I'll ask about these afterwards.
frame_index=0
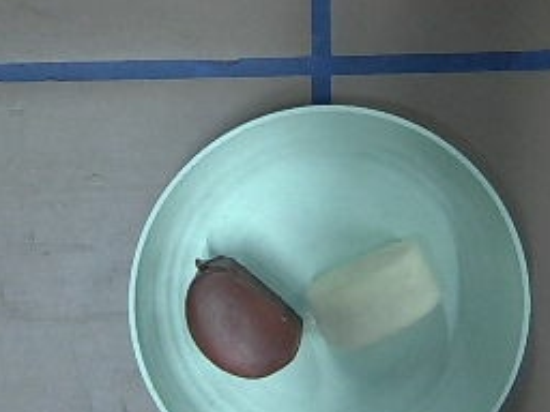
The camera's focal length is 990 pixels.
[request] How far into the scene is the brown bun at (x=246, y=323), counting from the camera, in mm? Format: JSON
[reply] {"result_mm": 487}
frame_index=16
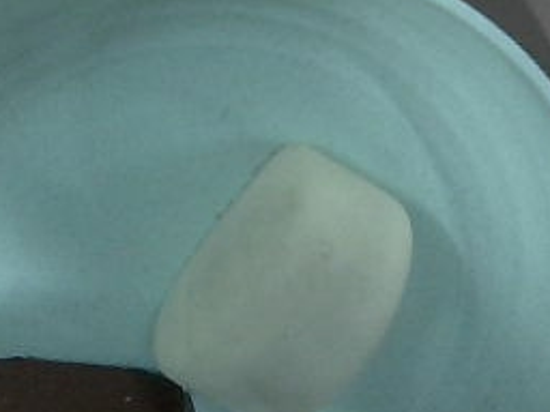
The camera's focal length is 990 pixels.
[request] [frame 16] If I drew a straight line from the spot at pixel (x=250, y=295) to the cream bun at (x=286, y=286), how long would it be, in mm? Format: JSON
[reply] {"result_mm": 9}
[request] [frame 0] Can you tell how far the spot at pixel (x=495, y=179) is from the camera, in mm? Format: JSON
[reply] {"result_mm": 519}
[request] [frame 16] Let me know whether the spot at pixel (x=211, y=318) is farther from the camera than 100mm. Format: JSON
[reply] {"result": true}
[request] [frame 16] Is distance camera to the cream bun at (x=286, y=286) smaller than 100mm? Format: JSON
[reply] {"result": false}
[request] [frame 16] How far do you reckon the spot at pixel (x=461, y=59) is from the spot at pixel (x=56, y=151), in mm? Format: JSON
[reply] {"result_mm": 94}
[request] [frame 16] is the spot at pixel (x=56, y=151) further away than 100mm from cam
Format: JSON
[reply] {"result": true}
